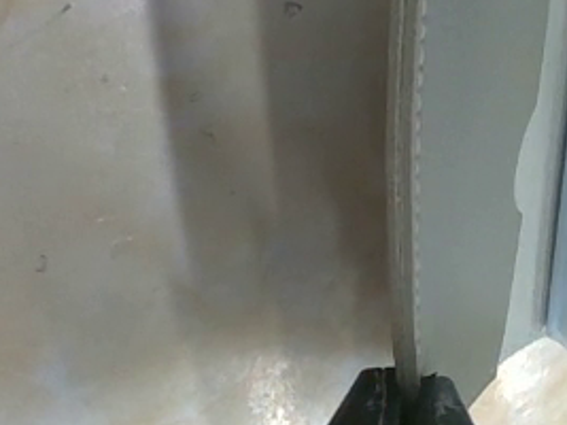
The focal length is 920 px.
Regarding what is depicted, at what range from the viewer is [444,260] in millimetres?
143

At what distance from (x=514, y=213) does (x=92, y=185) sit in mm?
75

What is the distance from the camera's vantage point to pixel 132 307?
0.149 m

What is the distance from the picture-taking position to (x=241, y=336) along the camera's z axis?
16.2cm

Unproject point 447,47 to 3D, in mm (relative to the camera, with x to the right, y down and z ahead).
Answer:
(24, -23, 130)

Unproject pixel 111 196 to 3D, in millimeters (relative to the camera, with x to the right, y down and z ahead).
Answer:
(-25, -2, 139)

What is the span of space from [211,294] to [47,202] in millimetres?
33

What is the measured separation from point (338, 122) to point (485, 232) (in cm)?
3.2

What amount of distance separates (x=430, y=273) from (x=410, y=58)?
33 mm

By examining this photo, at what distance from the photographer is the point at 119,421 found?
0.157m

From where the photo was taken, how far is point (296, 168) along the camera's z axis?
0.504 ft

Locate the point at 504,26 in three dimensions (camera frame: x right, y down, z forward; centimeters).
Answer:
(3.6, -3.0, 14.7)

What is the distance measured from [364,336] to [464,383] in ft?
0.072

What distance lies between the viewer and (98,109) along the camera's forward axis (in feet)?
0.436

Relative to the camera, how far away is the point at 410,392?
0.429 ft

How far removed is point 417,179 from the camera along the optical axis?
0.124 metres

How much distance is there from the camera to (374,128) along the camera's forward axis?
0.158 m

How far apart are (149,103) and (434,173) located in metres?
0.042
